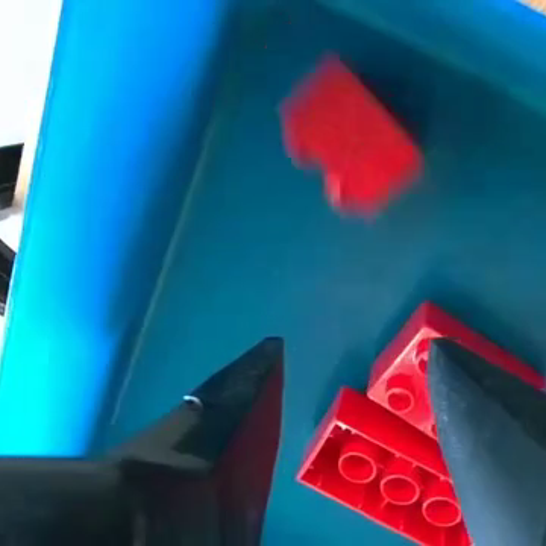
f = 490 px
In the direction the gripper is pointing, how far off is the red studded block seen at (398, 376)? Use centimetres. 3.7
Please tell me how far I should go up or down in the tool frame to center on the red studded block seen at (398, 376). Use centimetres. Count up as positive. -2.6
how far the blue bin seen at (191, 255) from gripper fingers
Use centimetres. 9.2
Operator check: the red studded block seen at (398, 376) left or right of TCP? right
